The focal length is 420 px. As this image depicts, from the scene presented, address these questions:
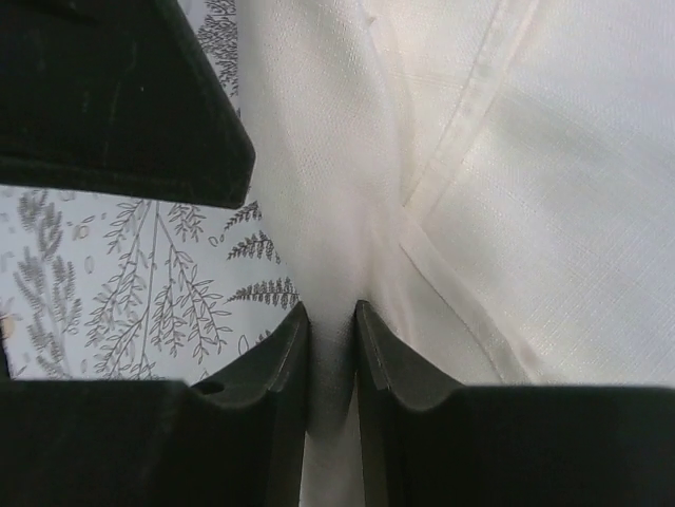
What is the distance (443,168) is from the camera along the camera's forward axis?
0.151 metres

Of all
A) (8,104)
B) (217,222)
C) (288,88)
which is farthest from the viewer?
(217,222)

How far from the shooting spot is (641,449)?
0.101 ft

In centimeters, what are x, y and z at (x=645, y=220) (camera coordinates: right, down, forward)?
(9.9, -1.2, 13.2)

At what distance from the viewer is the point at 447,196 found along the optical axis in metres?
0.150

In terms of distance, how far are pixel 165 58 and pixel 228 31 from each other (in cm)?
14.1

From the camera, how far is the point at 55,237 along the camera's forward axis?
0.665 ft

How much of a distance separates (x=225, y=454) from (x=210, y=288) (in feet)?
0.460

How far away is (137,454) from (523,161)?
14.6 cm

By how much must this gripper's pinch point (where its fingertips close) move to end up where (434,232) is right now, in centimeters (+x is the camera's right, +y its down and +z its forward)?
(3.6, -2.8, 0.1)

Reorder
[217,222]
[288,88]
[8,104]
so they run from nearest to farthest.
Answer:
[8,104] < [288,88] < [217,222]

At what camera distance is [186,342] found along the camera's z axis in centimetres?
17.7

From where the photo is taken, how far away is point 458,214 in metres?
0.149

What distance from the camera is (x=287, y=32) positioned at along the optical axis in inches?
5.23

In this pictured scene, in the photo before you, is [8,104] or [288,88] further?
[288,88]

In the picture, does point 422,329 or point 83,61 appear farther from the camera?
point 422,329

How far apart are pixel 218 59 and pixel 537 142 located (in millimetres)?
137

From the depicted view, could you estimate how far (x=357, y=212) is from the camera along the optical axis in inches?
5.39

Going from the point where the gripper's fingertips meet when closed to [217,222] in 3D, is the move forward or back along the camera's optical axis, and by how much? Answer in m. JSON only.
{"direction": "forward", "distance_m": 0.027}

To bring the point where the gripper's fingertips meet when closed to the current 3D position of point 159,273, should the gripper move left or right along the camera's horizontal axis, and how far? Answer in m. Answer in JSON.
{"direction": "left", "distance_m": 0.078}

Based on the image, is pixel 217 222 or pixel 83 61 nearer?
pixel 83 61

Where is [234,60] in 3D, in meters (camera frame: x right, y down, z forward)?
(-0.045, -0.086, 0.180)

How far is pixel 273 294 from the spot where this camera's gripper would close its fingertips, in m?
0.031

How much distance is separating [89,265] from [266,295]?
0.309ft

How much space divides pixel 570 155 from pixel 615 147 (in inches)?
0.54

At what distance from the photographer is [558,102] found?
141 mm

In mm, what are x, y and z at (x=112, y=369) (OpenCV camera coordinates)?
(-103, 51, 187)
